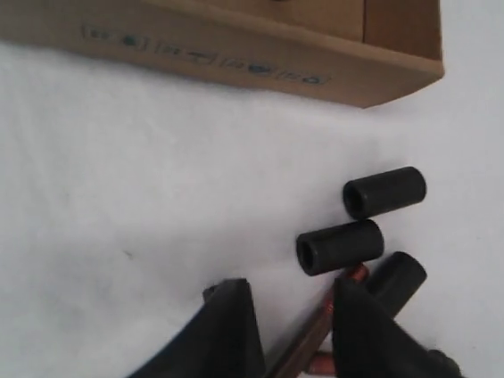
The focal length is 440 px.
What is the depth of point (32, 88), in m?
0.140
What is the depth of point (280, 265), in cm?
17.0
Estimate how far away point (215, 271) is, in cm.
16.0
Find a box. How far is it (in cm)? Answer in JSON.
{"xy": [355, 53], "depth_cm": 12.8}
